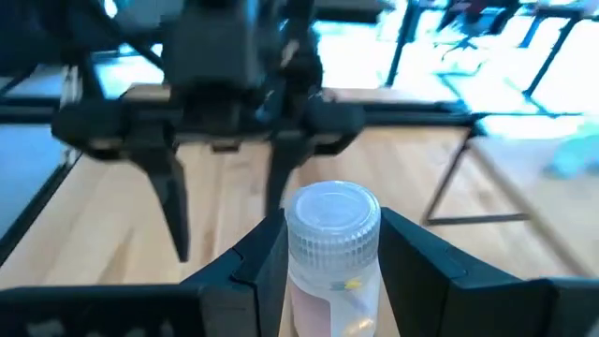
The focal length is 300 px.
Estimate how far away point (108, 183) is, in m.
0.44
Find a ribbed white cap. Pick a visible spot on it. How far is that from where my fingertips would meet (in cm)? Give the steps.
Where the fingertips would meet: pixel (335, 221), depth ≈ 10.9 cm
Ribbed white cap: pixel (333, 209), depth ≈ 10.0 cm
Forward = object depth − fingertip depth = 10.0 − 10.9 = -0.9 cm
Right of the fingertips ≈ -0.1 cm
Down from the fingertips ≈ -0.5 cm
Total distance = √(forward² + right² + down²) = √((-0.9)² + (-0.1)² + (-0.5)²) = 1.0 cm
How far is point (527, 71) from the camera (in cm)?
298.2
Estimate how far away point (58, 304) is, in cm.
3.5
